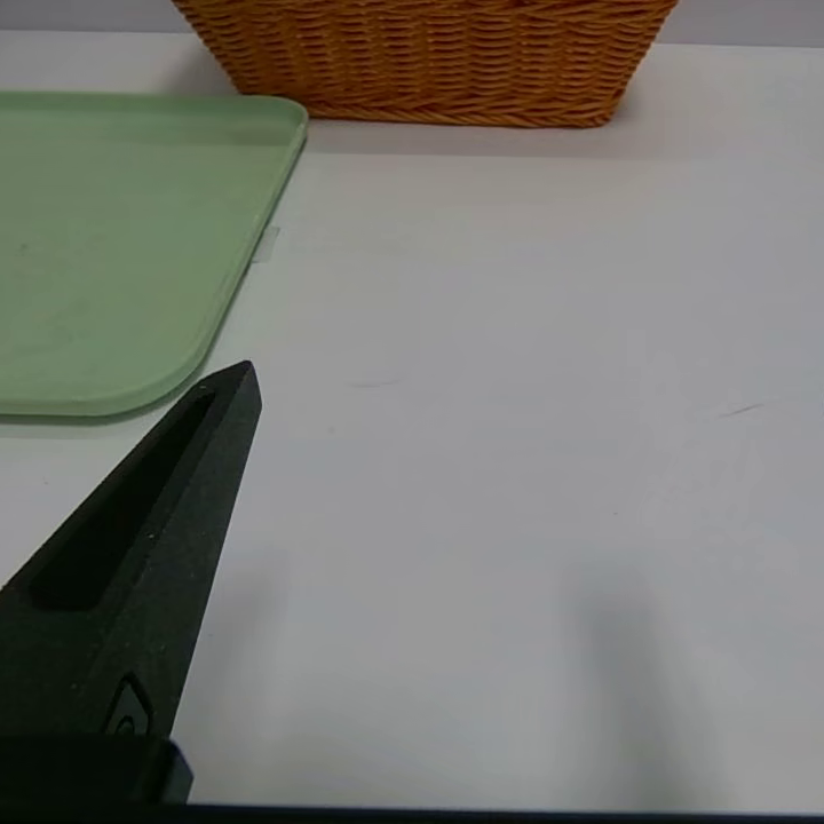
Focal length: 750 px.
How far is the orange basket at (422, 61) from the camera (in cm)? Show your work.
Physical span ≈ 23.7 cm
Opposite edges: (221, 63), (638, 63)
Span in pixels = 638 - 221 = 417 px
Depth = focal length * physical span / span in pixels = 750 * 23.7 / 417 = 42.6 cm
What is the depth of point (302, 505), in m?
0.22
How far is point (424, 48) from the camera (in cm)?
40.4
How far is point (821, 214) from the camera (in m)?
0.38
